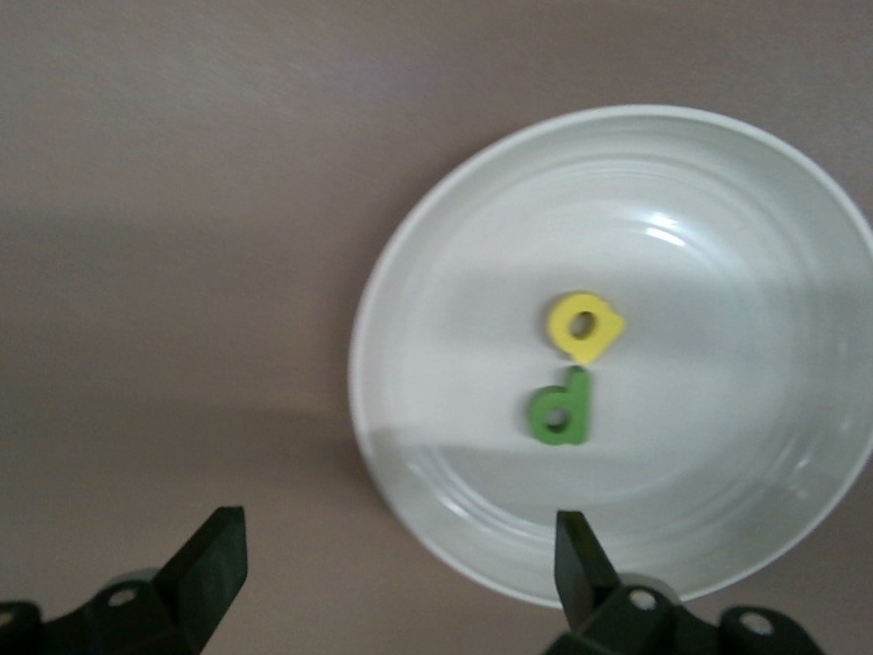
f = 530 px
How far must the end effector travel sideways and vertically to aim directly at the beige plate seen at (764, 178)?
Right: 12.3 cm, up: 10.9 cm

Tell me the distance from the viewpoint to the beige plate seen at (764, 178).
18.0 cm

